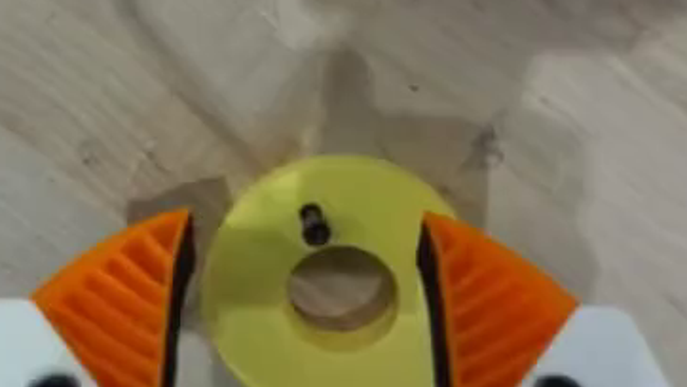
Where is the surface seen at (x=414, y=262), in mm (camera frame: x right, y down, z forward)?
(22, 22, 222)

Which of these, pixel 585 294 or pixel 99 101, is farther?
pixel 585 294

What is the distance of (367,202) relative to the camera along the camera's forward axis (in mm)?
217

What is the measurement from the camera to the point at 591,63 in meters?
0.225

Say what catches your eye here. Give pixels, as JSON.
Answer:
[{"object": "yellow ring", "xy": [325, 289]}]

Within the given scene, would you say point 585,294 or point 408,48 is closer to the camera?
point 408,48

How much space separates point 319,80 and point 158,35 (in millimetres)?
53

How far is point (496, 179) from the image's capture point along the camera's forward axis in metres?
0.233

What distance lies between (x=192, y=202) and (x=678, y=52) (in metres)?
0.161

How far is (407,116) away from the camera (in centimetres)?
22.7

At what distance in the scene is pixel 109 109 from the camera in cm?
22.3

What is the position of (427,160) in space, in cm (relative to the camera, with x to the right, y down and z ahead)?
(2.7, -1.1, 23.1)

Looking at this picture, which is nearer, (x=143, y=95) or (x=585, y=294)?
(x=143, y=95)

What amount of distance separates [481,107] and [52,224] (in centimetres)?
14.9

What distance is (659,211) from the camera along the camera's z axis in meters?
0.238

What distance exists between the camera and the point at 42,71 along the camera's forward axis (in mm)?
219

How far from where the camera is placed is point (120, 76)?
22.0 cm

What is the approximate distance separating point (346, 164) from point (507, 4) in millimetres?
70
